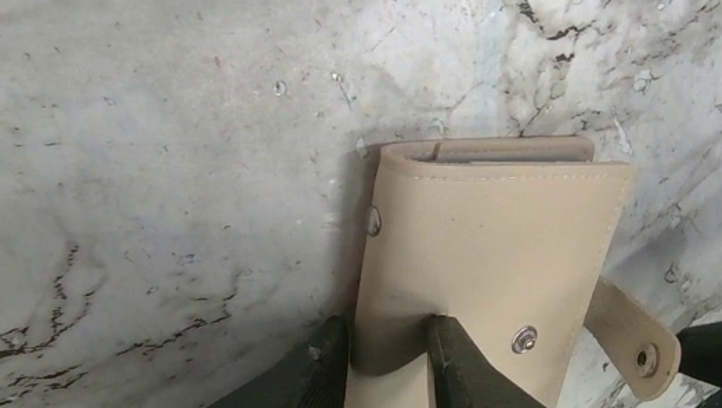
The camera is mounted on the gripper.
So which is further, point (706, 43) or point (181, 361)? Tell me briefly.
Ranking point (706, 43) and point (181, 361) by depth, the farther comes out as point (706, 43).
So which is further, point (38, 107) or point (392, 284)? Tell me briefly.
Ranking point (38, 107) and point (392, 284) by depth, the farther comes out as point (392, 284).
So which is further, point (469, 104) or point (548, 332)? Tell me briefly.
Ranking point (469, 104) and point (548, 332) by depth, the farther comes out as point (548, 332).
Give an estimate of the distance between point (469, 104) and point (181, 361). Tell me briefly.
In the real scene, point (469, 104) and point (181, 361) are separated by 8.8 cm, point to point.
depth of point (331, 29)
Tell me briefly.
Point (331, 29) sits 12.0 cm from the camera.
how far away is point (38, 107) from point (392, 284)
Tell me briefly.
The distance separating point (392, 284) and point (38, 107) is roughly 7.6 cm.
